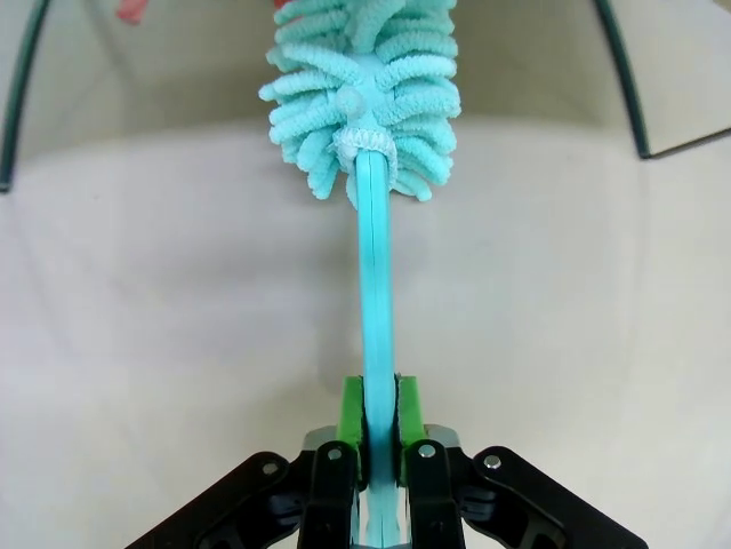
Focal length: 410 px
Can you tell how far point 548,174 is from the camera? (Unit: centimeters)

21.0 cm

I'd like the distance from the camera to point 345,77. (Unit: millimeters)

126 mm

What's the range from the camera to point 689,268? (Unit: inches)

8.9 in

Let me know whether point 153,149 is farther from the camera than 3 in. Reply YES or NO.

YES

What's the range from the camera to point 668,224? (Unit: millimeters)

222 mm

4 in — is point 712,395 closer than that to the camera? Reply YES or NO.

NO

